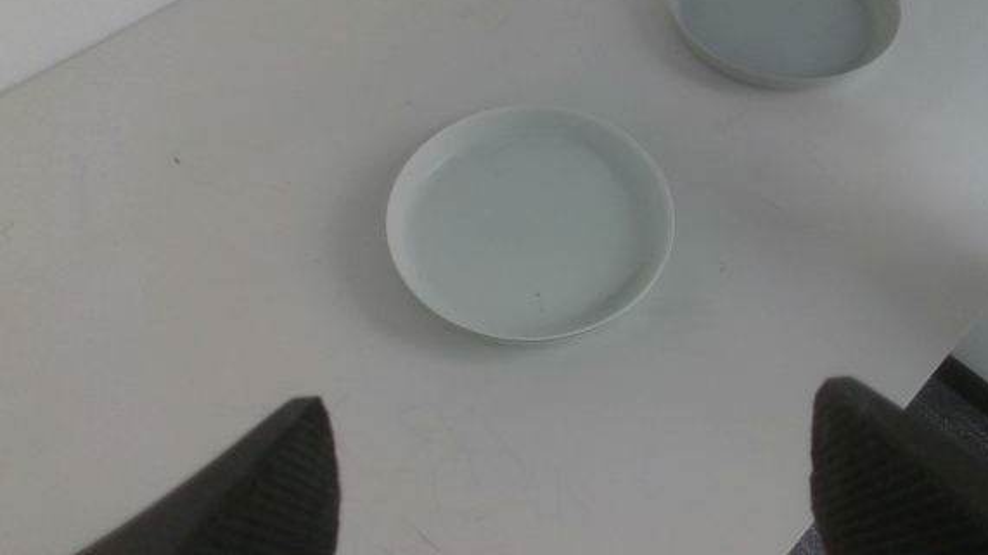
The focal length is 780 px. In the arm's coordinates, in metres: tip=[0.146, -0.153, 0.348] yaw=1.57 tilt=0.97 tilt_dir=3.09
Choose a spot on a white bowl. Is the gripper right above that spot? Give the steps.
White bowl: at (530, 220)
Where the gripper would land: below the picture
Gap right in the picture ≈ 0.000 m
Gap up in the picture ≈ 0.277 m
Picture right, in the arm's axes = (cos(yaw), sin(yaw)) = (cos(1.57), sin(1.57)) = (0.001, 1.000)
Picture up, in the arm's axes = (-sin(yaw), cos(yaw)) = (-1.000, 0.001)
Move = gap right · picture right + gap up · picture up = 0.000 · (0.001, 1.000) + 0.277 · (-1.000, 0.001) = (-0.277, 0.000) m
Goal = tip + move = (0.146, -0.153) + (-0.277, 0.000) = (-0.131, -0.153) m
Length of the move = √((-0.277)² + 0.000²) = 0.277 m
Lined up (within 0.02 m)? 0.277 ≥ 0.02, so no
